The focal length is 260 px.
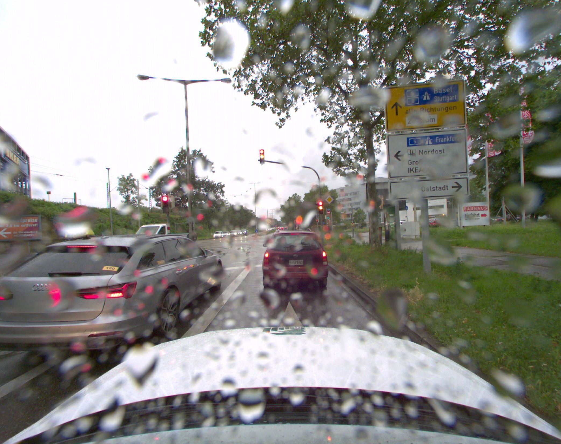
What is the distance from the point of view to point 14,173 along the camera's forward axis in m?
74.3

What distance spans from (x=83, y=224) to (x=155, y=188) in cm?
3293

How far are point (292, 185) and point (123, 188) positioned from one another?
4201 centimetres

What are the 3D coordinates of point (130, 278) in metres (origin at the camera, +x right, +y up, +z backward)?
(-1.78, -0.66, -3.09)

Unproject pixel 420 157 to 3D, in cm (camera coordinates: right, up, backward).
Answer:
(358, 161, -673)

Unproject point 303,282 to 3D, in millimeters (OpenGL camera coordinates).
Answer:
(530, -1378, -6032)

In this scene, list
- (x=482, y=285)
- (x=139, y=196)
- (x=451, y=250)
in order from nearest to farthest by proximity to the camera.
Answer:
1. (x=482, y=285)
2. (x=451, y=250)
3. (x=139, y=196)

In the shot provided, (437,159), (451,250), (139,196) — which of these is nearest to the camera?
(437,159)

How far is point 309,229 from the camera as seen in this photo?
6.21m

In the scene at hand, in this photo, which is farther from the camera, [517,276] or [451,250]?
[451,250]

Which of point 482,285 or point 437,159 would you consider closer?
point 482,285

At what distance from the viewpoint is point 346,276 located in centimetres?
724

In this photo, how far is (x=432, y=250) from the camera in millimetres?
12680

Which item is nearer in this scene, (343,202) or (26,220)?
(343,202)

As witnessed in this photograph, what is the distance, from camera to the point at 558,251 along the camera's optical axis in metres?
9.57

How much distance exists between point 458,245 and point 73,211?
44.8 m

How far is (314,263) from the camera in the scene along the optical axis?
615cm

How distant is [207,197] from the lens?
67.2m

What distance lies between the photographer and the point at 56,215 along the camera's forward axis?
3184 centimetres

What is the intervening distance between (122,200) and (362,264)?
49313 mm

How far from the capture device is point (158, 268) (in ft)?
11.9

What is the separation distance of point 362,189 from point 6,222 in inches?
1536

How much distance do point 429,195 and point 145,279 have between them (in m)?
6.65
